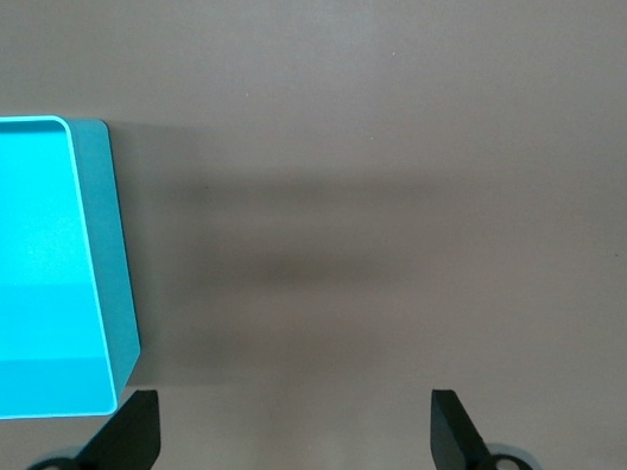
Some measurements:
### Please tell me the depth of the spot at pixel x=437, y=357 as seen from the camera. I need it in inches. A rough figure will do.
24

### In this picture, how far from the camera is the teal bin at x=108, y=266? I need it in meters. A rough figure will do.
0.50

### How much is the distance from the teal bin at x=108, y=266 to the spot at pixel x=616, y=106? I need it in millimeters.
595

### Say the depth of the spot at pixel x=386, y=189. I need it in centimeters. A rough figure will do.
54

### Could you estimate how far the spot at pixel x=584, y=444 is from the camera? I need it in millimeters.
657

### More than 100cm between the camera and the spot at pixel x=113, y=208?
no

